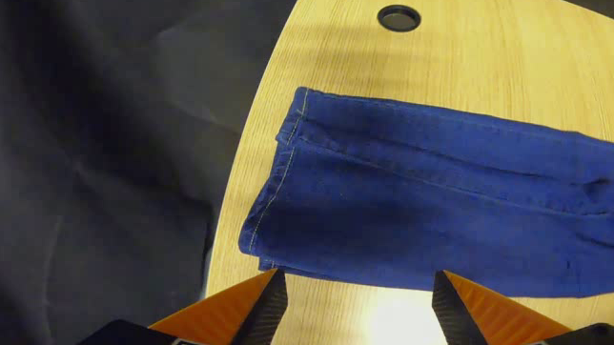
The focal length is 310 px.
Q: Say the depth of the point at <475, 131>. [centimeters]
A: 28.6 cm
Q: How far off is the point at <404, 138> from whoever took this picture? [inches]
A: 11.7 in
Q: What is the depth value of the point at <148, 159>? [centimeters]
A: 67.5 cm
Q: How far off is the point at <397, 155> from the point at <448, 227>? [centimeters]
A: 9.6 cm
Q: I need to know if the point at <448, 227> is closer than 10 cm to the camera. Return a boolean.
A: false
